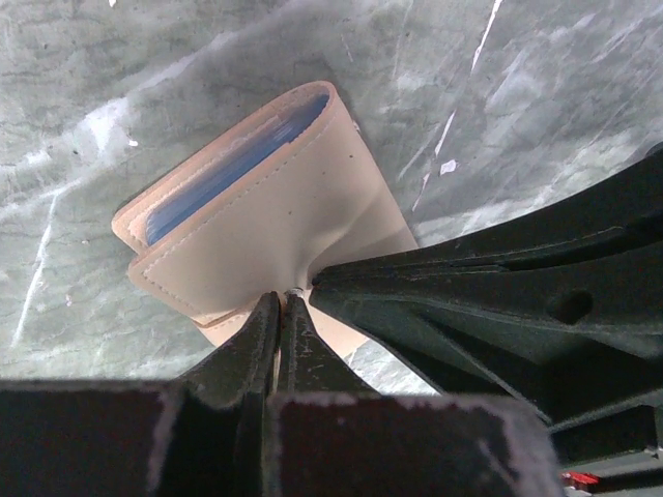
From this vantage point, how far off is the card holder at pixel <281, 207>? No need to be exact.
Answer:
127mm
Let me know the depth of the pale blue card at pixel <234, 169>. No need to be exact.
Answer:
124mm
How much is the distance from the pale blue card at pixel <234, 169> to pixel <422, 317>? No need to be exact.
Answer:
69mm
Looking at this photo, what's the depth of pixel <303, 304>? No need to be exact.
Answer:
132mm
